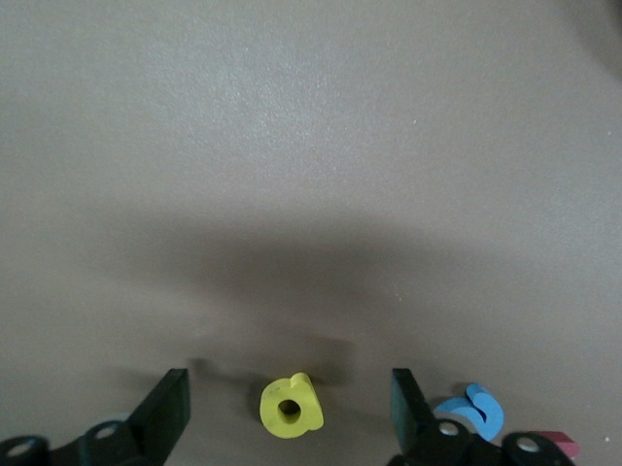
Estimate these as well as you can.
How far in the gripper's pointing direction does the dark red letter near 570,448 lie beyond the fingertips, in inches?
Estimated 0.3 inches.
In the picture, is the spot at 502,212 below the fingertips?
No.
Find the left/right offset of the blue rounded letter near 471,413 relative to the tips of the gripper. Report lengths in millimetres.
It comes to 80 millimetres to the right.
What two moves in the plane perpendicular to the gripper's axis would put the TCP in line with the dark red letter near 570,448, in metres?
It's 0.130 metres to the right and 0.037 metres down in the gripper's frame.
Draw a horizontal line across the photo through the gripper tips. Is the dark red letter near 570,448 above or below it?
In the photo, the dark red letter near 570,448 is below the gripper tips.
